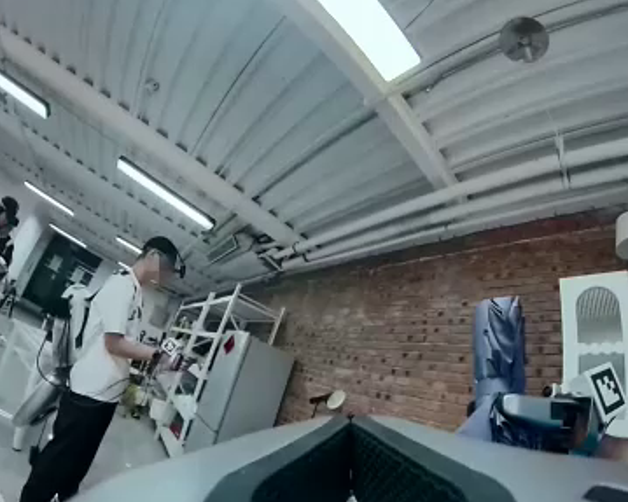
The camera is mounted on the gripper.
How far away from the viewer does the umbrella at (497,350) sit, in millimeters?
About 236 millimeters
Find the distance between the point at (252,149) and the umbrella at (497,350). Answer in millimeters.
About 2473 millimeters
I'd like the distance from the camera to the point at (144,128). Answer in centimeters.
About 238.6 centimeters
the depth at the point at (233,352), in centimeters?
About 212.0 centimeters
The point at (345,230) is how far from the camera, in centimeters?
About 225.4 centimeters
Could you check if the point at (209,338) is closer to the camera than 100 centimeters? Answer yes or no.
No
